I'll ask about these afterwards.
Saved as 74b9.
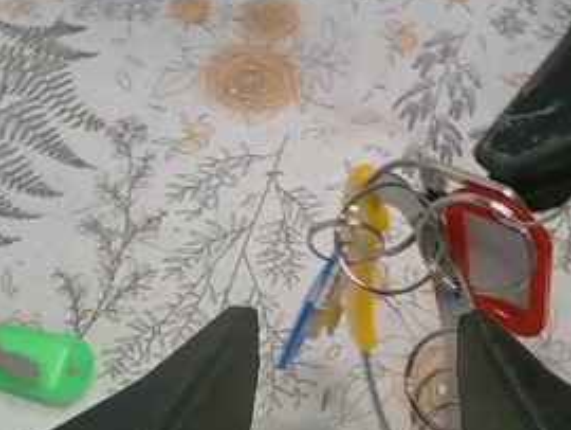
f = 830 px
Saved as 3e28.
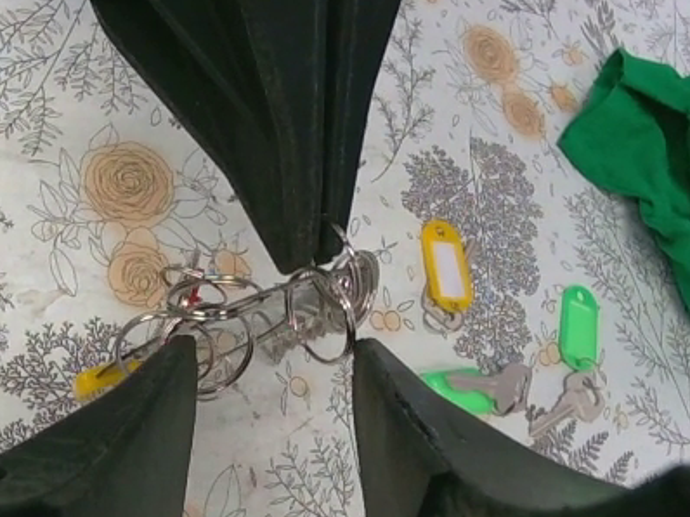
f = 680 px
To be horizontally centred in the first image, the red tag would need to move left.
